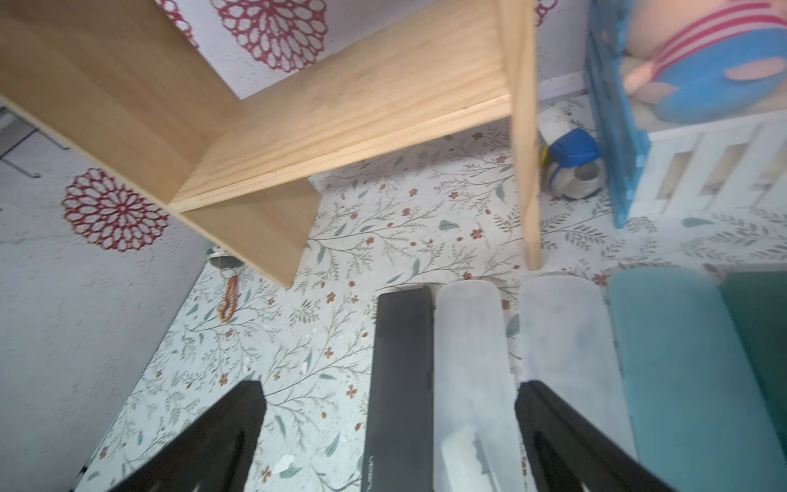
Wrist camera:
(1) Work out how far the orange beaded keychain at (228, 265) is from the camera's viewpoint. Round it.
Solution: 0.55 m.
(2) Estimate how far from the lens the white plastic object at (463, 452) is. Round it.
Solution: 0.26 m.
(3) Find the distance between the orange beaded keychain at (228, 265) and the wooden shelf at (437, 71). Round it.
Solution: 0.52 m.
